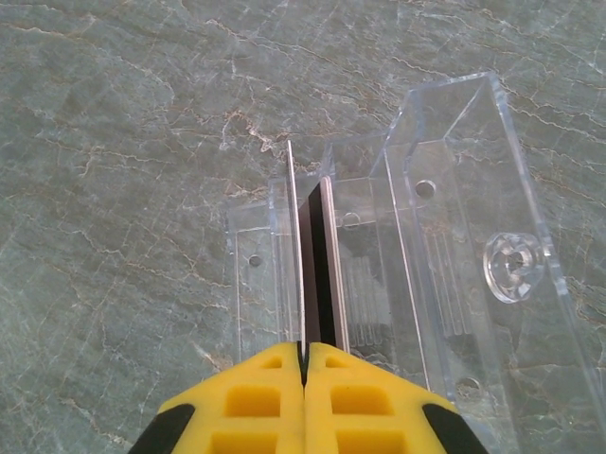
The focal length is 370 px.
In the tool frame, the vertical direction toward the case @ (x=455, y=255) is down.
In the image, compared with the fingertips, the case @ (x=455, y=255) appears higher.
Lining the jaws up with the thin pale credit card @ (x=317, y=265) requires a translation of 0.3 centimetres right and 1.0 centimetres up.
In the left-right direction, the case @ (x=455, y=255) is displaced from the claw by 7.3 centimetres right.
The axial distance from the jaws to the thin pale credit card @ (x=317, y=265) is 3.1 centimetres.
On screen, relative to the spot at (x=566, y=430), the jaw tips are higher.
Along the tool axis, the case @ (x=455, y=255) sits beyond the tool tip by 8.8 centimetres.
